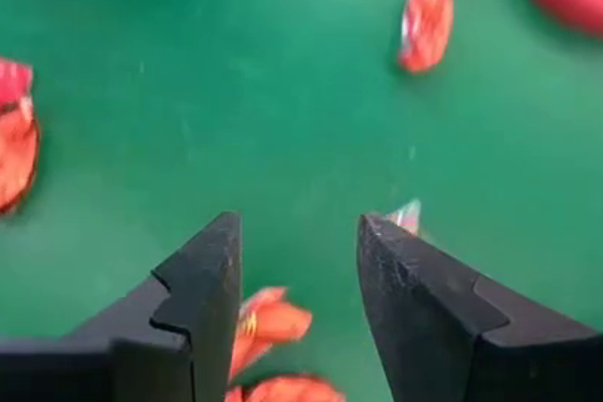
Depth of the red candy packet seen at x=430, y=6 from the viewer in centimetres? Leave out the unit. 30.6
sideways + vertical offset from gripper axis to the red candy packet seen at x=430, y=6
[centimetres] right: 9.4 / up: 3.9
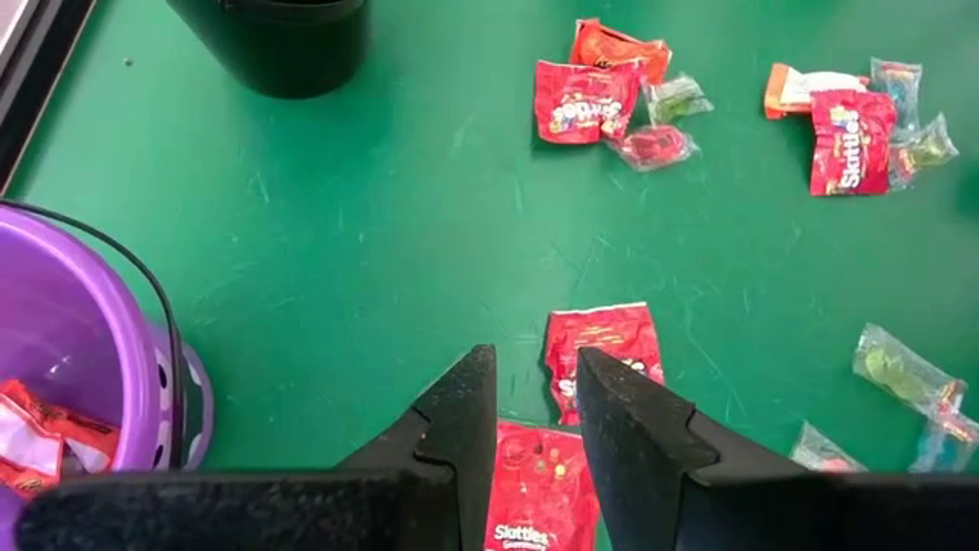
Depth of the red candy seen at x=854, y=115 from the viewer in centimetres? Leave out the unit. 36.9
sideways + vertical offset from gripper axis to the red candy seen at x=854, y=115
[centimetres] right: 26.0 / up: 4.6
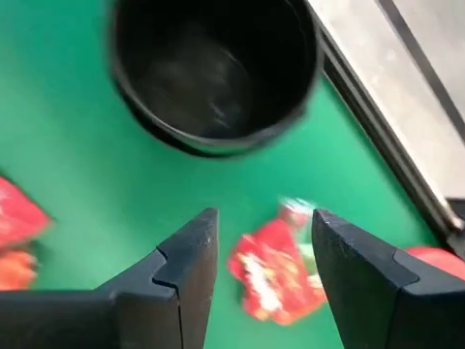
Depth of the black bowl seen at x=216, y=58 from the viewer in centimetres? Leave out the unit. 31.7
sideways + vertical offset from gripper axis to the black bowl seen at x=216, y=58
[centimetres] left: 3.9 / up: 5.2
